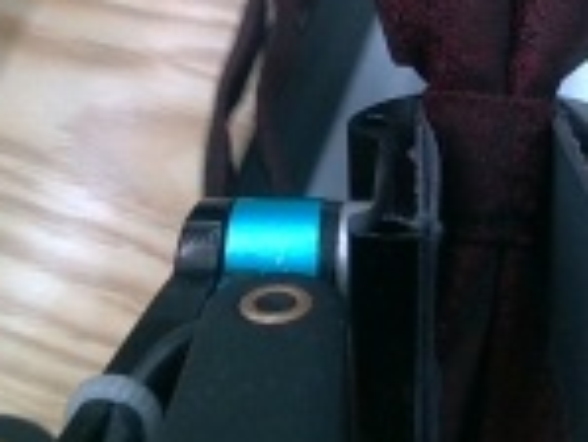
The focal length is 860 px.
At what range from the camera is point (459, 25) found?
0.086 m

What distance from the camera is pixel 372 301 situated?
7.3 centimetres

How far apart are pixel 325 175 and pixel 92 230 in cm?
4.9

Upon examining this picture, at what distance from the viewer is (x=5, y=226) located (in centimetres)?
19.1

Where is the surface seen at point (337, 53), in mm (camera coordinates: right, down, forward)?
(10, -36, 181)

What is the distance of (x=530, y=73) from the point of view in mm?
85

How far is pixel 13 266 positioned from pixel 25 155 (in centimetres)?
2.5

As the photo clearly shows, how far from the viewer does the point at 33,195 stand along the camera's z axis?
0.192 m

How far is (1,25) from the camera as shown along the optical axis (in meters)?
0.210

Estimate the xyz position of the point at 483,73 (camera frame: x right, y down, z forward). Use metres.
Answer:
(0.020, -0.015, 0.086)

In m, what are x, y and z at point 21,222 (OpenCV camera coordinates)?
(-0.057, 0.000, 0.190)

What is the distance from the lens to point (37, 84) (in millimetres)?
202

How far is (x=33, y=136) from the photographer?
19.7 cm

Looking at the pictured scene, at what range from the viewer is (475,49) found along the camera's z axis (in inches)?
3.38
